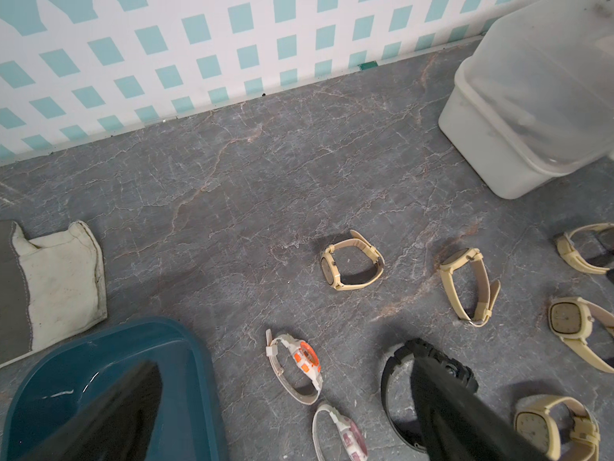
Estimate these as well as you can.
1. Relative to the work glove at [3, 293], does the gripper go toward or away from it when sliding slightly left in the camera's view?
toward
2. Suppose a sheet of paper hides the photo's left half. Would most of the work glove at [3, 293] be hidden?
yes
